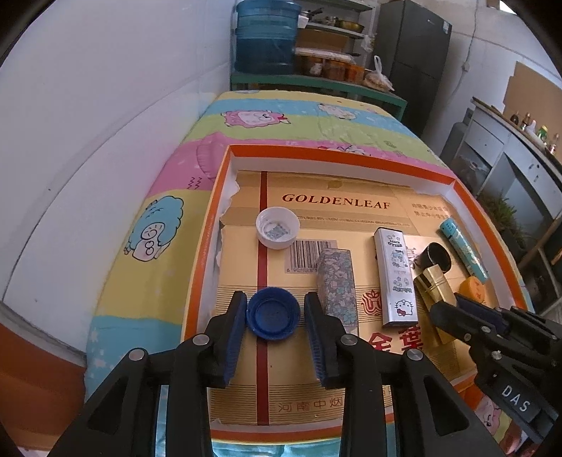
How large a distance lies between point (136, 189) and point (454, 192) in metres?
0.39

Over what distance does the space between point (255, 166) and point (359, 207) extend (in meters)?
0.11

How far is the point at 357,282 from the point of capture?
0.15 metres

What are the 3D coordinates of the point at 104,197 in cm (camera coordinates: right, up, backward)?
(-14.1, 2.8, -13.4)

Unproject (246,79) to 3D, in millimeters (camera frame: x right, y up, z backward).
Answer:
(-137, 619, -750)

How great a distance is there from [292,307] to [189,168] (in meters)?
0.20

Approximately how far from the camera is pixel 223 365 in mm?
63

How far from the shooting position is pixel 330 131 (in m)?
0.34

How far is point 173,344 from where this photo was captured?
106mm

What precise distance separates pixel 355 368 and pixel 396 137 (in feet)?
1.53

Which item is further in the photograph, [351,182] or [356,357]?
[351,182]

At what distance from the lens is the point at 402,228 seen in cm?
18.8

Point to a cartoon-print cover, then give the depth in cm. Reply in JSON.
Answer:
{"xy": [309, 122], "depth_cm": 36.4}

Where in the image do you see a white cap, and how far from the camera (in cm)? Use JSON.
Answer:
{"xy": [277, 227], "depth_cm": 15.7}

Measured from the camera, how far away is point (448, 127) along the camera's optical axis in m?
1.50

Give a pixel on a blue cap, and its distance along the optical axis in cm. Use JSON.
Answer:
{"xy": [273, 313], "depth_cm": 11.8}

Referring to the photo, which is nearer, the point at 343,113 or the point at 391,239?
the point at 391,239

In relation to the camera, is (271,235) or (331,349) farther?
(271,235)

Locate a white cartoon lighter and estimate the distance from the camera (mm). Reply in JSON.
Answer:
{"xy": [395, 276], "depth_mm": 137}

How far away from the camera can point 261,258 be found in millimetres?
150

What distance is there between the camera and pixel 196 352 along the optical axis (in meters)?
0.07

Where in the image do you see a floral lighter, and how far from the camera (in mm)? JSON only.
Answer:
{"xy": [336, 284], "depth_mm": 122}
